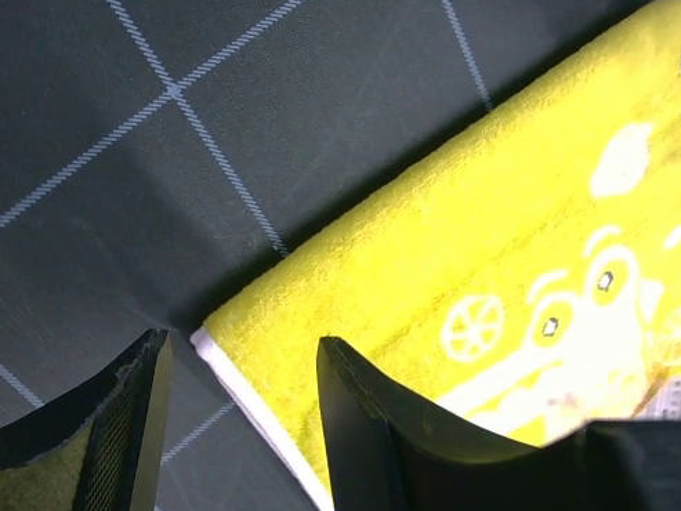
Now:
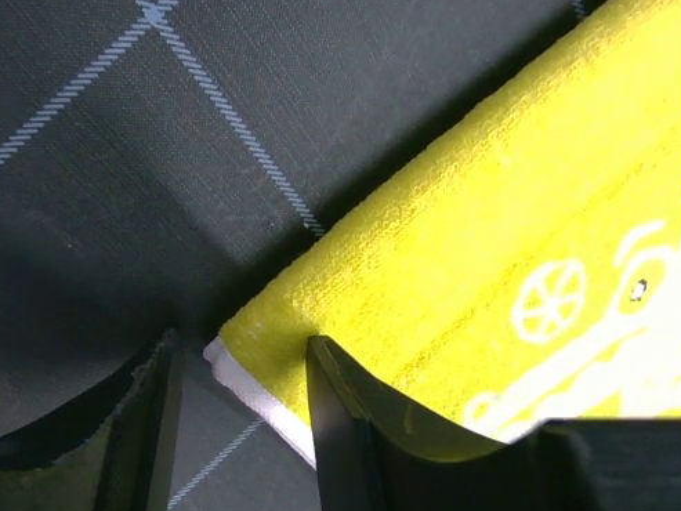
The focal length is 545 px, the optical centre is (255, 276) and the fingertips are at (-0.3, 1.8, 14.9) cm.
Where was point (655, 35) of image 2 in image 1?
[541, 127]
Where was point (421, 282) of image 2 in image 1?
[362, 298]
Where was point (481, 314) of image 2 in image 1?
[415, 332]
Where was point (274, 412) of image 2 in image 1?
[246, 395]
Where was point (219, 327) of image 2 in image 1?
[204, 318]
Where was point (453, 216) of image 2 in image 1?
[386, 248]
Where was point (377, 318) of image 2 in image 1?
[328, 324]
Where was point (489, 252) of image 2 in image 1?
[417, 280]
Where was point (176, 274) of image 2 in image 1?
[174, 274]
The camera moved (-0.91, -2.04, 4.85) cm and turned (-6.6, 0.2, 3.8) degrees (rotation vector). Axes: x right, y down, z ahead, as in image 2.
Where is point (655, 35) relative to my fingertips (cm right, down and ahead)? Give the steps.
Match in image 1: (541, 127)
Lens distortion: small
Corrected for the turn = (541, 127) rotated by (6.6, -0.2, -3.8) degrees = (537, 38)
Parallax in x = 537 − 655 = -118 px
Pixels from centre = 537 − 255 = 282 px
Depth = (focal length × move right − pixels from centre × move ahead) ÷ parallax = (545 × (-0.91) − 282 × 4.85) ÷ (-118) = (-495.95 − 1367.7) ÷ (-118) = -1863.65 ÷ (-118) = 15.8 cm
Right of the camera ≈ 11.8 cm
Down from the camera ≈ -7.1 cm
Offset = (right, down, depth) − fingertips = (11.8, -7.1, 15.8) − (-0.3, 1.8, 14.9) = (12.1, -8.9, 0.9) cm
Would closing now pinch that exact spot? no
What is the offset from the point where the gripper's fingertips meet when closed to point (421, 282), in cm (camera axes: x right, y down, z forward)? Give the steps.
Match in image 1: (362, 298)
Lens distortion: small
Corrected for the turn = (362, 298) rotated by (6.6, -0.2, -3.8) degrees = (359, 228)
Parallax in x = 359 − 421 = -62 px
Pixels from centre = 359 − 255 = 104 px
Depth = (focal length × move right − pixels from centre × move ahead) ÷ parallax = (545 × (-0.91) − 104 × 4.85) ÷ (-62) = (-495.95 − 504.4) ÷ (-62) = -1000.35 ÷ (-62) = 16.1 cm
Right of the camera = (x − centre x) × depth ÷ focal length = (421 − 255) × 16.1 ÷ 545 = 4.9 cm
Down from the camera = (y − centre y) × depth ÷ focal length = (282 − 276) × 16.1 ÷ 545 = 0.2 cm
Offset = (right, down, depth) − fingertips = (4.9, 0.2, 16.1) − (-0.3, 1.8, 14.9) = (5.2, -1.6, 1.2) cm
Would closing now pinch that exact spot? no
